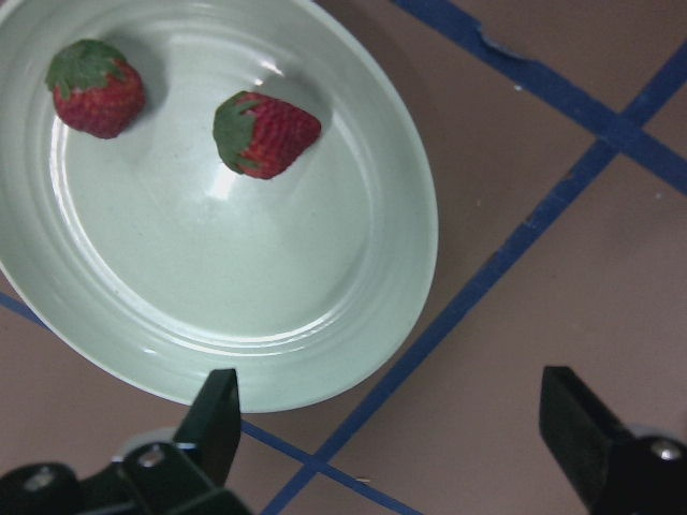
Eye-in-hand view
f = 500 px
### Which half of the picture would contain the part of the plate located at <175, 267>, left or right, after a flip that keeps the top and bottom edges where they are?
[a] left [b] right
[b]

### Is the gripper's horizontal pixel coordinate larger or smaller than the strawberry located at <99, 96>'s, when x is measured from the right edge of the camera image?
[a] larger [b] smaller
[b]

